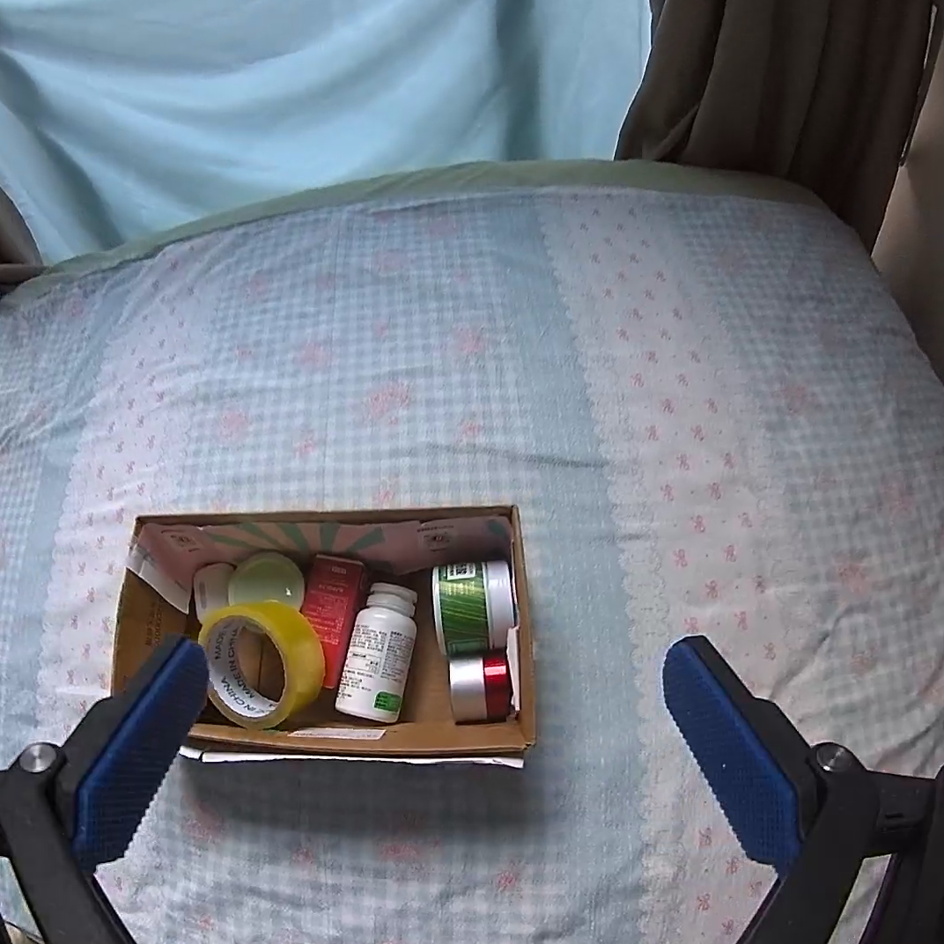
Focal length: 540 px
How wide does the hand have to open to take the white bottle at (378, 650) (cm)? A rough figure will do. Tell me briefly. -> The white bottle at (378, 650) has a width of 5 centimetres.
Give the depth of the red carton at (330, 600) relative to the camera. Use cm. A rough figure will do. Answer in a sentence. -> The range from the camera to the red carton at (330, 600) is 41 centimetres.
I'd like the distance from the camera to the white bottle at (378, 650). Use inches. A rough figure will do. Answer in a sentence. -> The white bottle at (378, 650) is at a depth of 15 inches.
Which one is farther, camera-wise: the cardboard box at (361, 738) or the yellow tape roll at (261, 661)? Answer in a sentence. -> Of the pair the cardboard box at (361, 738) and the yellow tape roll at (261, 661), the one farther out is the yellow tape roll.
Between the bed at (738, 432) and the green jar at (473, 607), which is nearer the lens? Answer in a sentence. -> The nearer to the camera, of the green jar at (473, 607) and the bed at (738, 432), is the green jar.
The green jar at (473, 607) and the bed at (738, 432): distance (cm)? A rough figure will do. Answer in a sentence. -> A straight line from the green jar at (473, 607) to the bed at (738, 432) would be 32 centimetres long.
